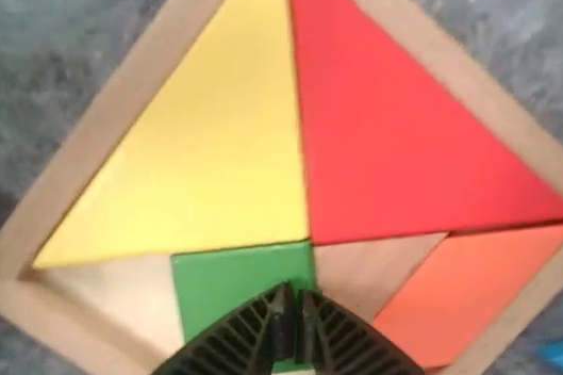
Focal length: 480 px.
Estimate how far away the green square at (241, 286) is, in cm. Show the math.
Physical span ≈ 3.5 cm
Edge pixels: (177, 298), (314, 273)
Span in the image = √((314 − 177)² + (298 − 273)²) = 139 px
Distance from the camera = focal length × physical span ÷ span in the image = 480 × 3.5 ÷ 139 = 12.1 cm
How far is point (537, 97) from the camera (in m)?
0.12
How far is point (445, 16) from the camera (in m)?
0.12
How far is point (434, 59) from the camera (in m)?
0.11
